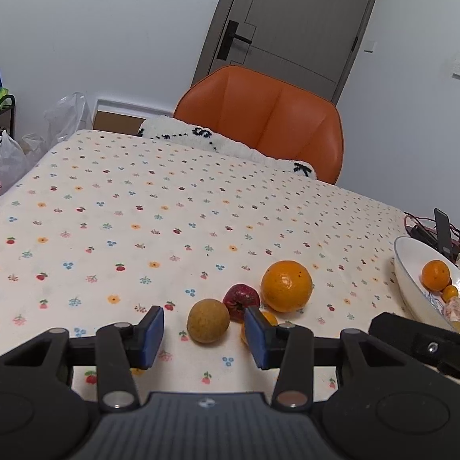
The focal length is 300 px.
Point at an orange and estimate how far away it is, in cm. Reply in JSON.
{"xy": [287, 282], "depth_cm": 20.1}
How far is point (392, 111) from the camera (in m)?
1.154
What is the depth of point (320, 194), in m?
0.475
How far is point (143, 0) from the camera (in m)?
1.129
